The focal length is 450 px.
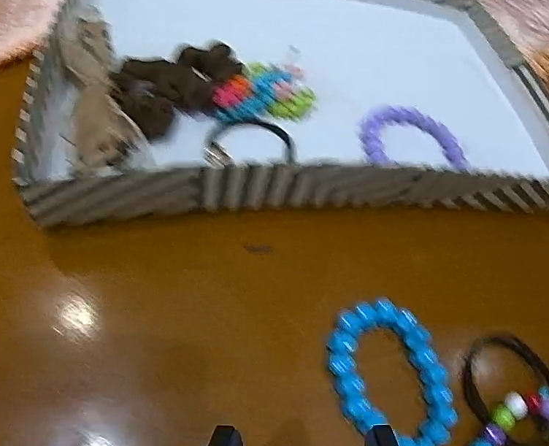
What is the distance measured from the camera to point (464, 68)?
1.087ft

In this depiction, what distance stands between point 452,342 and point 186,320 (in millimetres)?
122

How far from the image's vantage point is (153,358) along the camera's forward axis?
17.0 cm

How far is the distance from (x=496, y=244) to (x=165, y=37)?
0.810 ft

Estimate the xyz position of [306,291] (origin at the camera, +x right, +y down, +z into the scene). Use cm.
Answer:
(1.4, 3.0, 19.7)

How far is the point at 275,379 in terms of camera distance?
0.173 meters

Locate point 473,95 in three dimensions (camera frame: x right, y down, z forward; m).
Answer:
(0.147, -0.103, 0.310)

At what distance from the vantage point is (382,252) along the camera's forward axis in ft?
0.708

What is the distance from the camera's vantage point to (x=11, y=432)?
0.143 metres

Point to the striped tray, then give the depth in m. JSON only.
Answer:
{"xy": [306, 190], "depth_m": 0.205}

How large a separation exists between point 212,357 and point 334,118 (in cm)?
15.7

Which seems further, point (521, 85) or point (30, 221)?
point (521, 85)

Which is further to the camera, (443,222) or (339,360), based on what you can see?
(443,222)

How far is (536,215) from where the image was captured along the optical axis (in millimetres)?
255

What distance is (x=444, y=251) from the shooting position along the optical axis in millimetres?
223

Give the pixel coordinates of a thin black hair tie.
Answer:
[507, 389]

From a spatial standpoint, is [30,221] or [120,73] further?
[120,73]

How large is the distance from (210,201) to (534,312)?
178 millimetres

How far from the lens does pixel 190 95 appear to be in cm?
23.2
